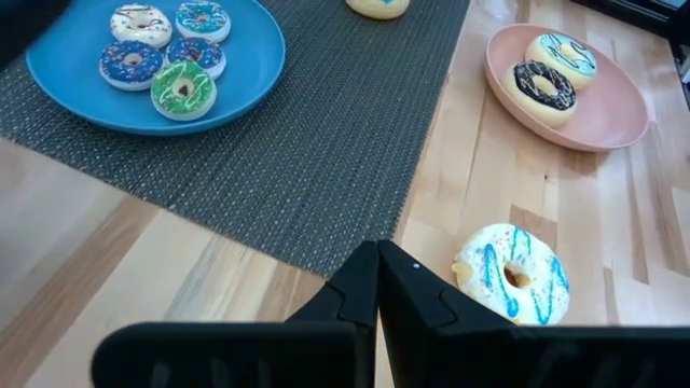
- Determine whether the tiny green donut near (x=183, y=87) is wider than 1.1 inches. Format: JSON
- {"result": true}
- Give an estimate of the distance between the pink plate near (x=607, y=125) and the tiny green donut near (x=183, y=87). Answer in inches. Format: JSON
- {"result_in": 16.9}
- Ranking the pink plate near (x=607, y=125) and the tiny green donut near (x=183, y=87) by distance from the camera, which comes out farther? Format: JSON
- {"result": "pink plate"}
